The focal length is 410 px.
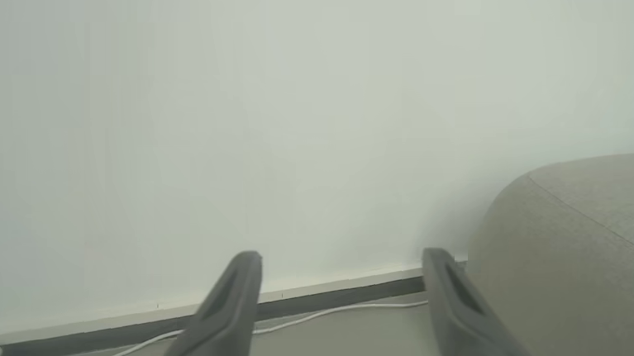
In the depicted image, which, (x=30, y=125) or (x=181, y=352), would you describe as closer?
(x=181, y=352)

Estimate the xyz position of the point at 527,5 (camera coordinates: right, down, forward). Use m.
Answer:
(0.303, -0.249, 0.574)

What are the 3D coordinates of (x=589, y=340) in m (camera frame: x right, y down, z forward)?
(0.307, 0.184, 0.423)

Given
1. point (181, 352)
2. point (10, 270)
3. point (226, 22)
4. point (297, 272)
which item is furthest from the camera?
point (297, 272)

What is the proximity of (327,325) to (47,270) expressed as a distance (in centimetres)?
44.5

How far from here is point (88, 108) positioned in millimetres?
508

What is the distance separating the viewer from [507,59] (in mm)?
611

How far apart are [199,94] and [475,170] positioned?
47.3 cm

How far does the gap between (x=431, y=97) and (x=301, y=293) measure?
406 mm

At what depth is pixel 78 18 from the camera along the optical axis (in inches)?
18.15

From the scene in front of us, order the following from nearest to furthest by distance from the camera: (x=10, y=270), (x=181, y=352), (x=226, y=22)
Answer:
(x=181, y=352) < (x=226, y=22) < (x=10, y=270)

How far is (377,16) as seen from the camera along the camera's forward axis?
21.11 inches

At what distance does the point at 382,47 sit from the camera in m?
0.558

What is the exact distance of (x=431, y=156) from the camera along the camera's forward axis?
2.186 feet

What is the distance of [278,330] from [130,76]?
46.9 centimetres

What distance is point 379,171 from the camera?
65.7 cm

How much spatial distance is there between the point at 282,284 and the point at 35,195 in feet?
1.283

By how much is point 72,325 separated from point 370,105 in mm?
576

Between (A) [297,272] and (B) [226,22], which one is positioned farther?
(A) [297,272]

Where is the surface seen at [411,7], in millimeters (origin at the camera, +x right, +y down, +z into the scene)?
(124, -224, 540)

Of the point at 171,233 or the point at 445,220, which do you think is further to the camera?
the point at 445,220

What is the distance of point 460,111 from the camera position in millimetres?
637

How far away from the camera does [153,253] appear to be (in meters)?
0.630
